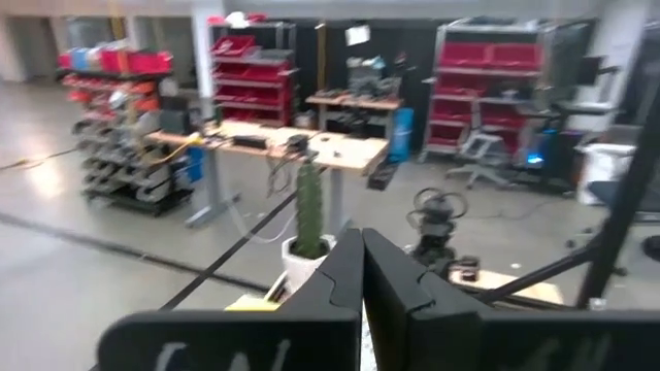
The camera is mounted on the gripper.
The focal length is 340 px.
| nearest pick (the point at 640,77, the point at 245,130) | the point at 245,130 |
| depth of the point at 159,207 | 3.19 metres |
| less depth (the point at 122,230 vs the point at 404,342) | the point at 404,342 |
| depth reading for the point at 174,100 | 2.75 metres |
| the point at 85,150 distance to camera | 3.14 metres |
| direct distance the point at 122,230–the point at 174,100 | 1.24 metres |
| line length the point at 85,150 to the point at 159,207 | 0.88 metres |
